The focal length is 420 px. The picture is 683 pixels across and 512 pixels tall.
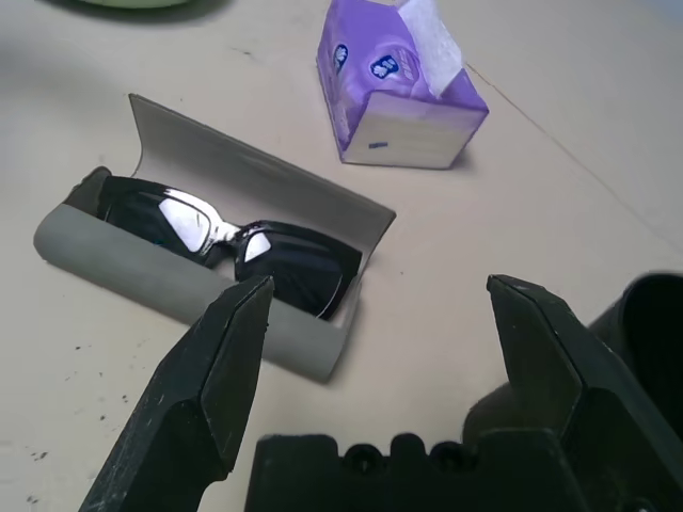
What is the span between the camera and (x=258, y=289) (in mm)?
111

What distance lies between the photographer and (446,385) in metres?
0.229

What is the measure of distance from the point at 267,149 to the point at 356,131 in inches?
2.46

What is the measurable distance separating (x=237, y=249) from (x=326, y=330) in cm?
6.2

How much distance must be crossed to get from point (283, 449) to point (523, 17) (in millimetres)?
654

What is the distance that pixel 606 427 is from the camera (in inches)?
2.93

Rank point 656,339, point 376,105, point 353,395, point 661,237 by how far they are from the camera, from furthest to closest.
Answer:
point 661,237 > point 376,105 > point 353,395 > point 656,339

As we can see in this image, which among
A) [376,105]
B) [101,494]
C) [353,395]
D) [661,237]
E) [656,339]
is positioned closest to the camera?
[101,494]

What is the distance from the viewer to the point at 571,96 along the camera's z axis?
0.467m

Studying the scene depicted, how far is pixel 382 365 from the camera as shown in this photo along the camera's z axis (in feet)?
0.738

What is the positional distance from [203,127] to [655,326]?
0.727ft

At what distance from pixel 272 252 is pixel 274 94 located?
0.166m

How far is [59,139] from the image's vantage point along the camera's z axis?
0.246 metres

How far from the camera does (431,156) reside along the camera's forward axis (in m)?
0.316

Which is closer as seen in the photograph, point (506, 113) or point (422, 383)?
point (422, 383)

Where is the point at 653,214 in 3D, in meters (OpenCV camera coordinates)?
(0.285, -0.034, 0.380)

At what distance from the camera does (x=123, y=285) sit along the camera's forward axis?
0.200 m

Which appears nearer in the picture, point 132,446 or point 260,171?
point 132,446

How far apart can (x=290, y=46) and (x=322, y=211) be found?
0.209 meters

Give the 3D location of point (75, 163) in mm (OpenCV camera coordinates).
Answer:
(-150, -51, 240)

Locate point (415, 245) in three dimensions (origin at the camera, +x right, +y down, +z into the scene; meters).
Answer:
(0.051, -0.005, 0.279)

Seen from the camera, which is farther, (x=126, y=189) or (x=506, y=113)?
(x=506, y=113)

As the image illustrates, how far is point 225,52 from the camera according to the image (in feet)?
1.109
